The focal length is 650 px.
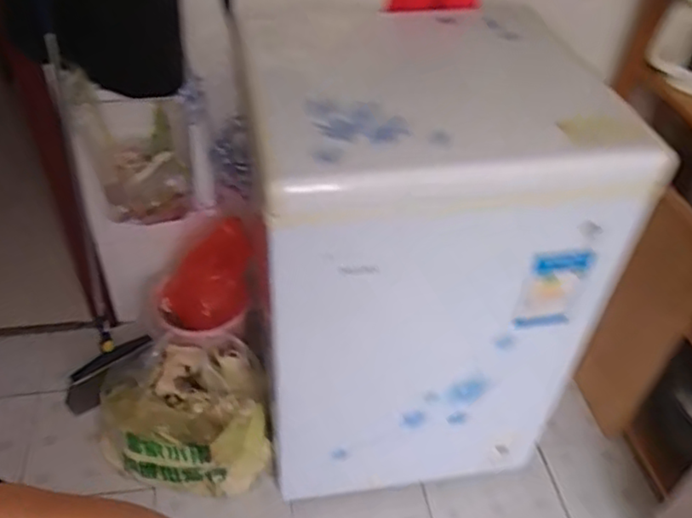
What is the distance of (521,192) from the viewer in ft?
3.02

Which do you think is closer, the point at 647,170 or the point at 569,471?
the point at 647,170

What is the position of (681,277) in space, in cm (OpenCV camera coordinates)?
(62.9, 3.7, 125.2)

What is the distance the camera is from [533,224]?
0.96 m

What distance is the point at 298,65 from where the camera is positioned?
1.19 m

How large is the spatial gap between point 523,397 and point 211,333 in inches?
27.93

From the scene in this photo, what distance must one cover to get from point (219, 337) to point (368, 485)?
47.1 centimetres

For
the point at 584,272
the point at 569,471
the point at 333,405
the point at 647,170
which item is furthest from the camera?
the point at 569,471

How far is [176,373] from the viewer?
4.784ft

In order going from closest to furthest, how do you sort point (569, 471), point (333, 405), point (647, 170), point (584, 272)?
point (647, 170), point (584, 272), point (333, 405), point (569, 471)

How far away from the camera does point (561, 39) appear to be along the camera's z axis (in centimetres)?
126.5

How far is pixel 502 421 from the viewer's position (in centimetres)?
128.5

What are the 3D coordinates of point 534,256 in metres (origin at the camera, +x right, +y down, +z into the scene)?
(0.288, -0.003, 1.007)

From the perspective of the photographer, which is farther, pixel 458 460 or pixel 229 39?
pixel 458 460

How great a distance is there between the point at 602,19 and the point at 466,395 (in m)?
0.76

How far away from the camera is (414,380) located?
1174 mm

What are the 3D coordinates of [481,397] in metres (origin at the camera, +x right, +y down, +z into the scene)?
(0.253, 0.261, 1.220)

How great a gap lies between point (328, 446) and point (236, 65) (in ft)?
2.50

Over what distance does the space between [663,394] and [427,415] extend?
1.891 ft

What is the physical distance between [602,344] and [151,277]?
1.11 metres

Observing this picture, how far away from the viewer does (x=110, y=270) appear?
1712 mm

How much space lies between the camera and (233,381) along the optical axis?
1497 millimetres

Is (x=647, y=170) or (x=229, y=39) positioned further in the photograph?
(x=229, y=39)
